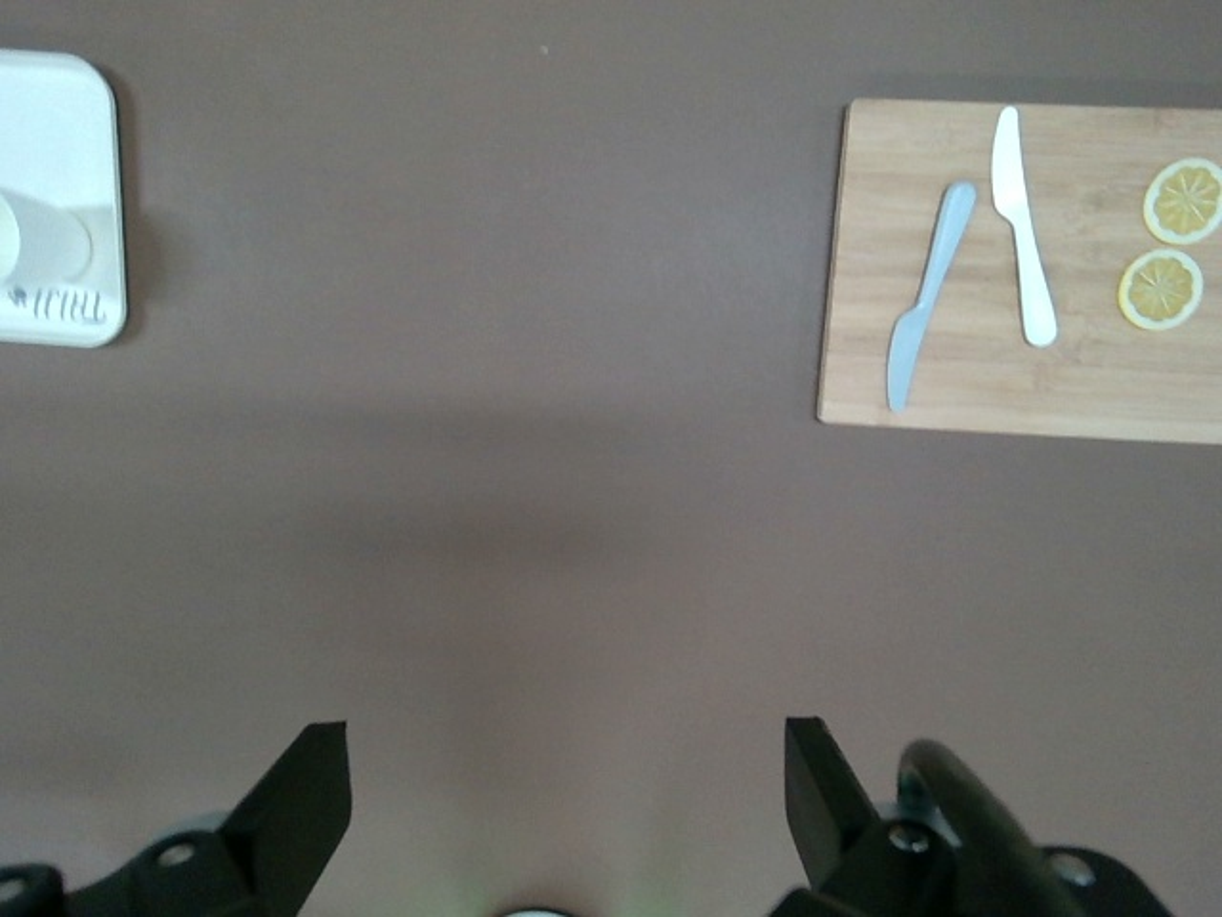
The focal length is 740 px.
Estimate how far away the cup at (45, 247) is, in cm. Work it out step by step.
True size ≈ 6.2 cm
Endpoints: (45, 205), (45, 285)
Apparent size = 285 − 205 = 80 px
Depth = focal length × true size ÷ apparent size = 740 × 6.2 ÷ 80 = 57.4 cm
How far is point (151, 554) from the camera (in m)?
0.651
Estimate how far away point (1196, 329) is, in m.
0.554
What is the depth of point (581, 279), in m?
0.583
